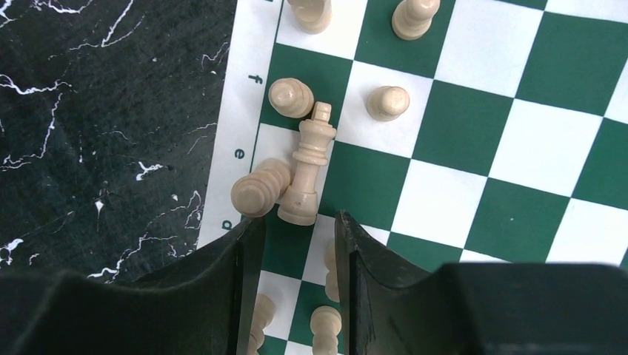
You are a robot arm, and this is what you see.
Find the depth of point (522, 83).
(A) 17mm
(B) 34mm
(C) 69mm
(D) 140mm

D

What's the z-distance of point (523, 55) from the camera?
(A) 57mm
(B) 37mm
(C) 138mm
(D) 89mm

C

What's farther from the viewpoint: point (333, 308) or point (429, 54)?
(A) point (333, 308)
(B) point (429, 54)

A

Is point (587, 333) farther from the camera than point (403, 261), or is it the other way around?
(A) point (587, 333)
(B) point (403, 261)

B

